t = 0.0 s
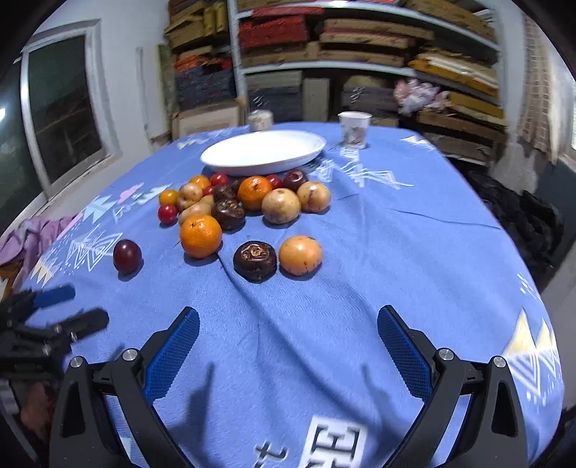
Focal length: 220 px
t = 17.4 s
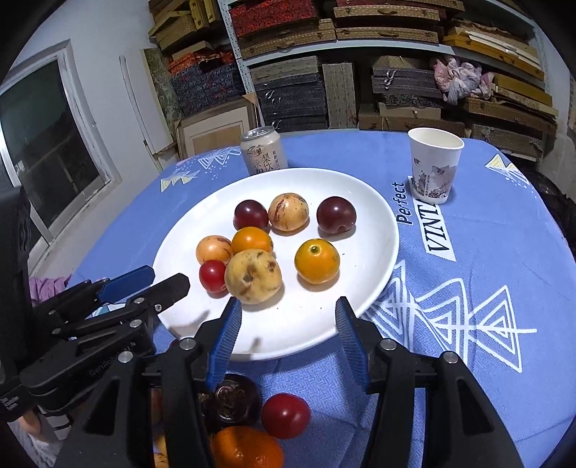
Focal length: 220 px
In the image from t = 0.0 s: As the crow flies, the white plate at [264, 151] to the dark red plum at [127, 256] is 14.7 inches.
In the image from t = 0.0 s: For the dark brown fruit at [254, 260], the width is 1.6 inches.
